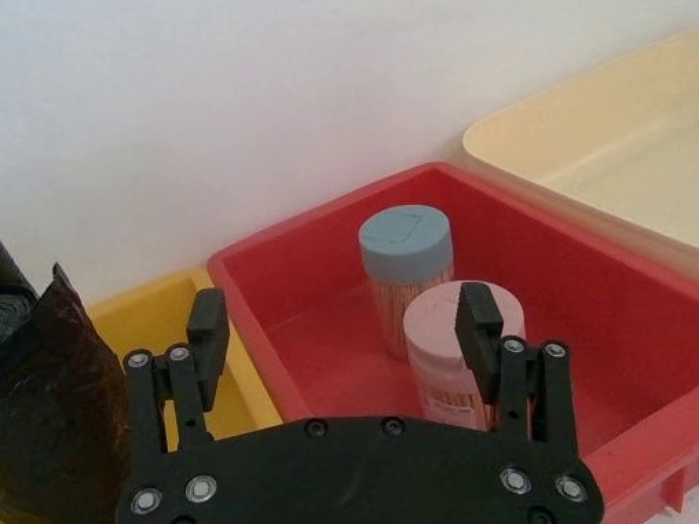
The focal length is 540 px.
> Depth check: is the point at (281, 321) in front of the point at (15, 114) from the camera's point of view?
no
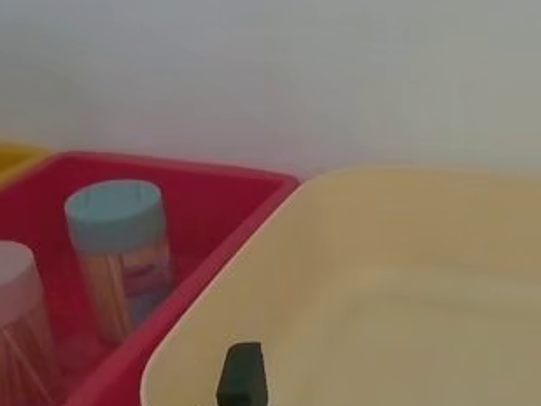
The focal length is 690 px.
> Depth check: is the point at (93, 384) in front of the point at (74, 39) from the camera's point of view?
yes
